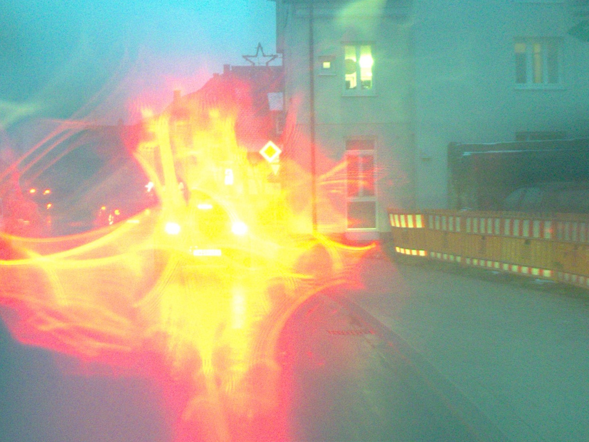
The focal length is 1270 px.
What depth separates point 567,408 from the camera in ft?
28.3

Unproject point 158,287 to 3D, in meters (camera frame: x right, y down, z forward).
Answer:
(-2.44, 1.18, 22.79)

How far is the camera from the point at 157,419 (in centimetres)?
859

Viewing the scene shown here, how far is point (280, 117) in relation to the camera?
44.9 metres

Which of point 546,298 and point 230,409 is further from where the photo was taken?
point 546,298

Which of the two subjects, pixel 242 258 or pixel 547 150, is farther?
pixel 547 150

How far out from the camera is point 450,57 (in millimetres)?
34476

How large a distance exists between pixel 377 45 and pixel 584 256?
1892 cm

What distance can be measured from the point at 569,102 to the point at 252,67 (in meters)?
13.6

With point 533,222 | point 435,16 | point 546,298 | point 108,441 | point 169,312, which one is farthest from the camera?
point 435,16

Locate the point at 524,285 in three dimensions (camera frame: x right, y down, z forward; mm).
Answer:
(3516, 989, 19351)

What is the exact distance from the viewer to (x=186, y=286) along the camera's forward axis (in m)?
22.9

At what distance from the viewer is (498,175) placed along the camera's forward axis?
97.9 feet

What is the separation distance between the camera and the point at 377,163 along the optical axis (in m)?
35.3

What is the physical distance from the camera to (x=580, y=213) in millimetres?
17163

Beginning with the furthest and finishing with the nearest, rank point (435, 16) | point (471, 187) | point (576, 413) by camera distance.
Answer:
point (435, 16) → point (471, 187) → point (576, 413)

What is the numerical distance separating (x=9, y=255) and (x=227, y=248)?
17.5 metres

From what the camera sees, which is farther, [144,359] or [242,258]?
[242,258]

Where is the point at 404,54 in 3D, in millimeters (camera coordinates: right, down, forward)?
(3041, -4580, 35045)

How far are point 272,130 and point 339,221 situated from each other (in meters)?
10.6

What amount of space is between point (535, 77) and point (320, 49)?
599 centimetres

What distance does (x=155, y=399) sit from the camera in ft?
30.7

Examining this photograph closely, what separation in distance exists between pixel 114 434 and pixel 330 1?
27857 mm
